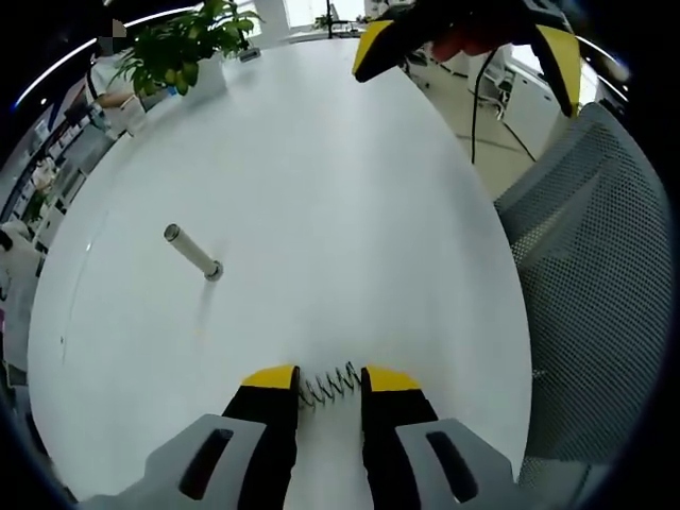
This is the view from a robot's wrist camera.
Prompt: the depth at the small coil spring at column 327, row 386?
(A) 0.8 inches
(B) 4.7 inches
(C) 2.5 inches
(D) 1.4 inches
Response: B

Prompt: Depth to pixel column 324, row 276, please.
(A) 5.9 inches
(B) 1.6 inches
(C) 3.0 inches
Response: A

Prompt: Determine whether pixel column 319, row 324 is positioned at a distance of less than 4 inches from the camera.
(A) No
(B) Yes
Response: A

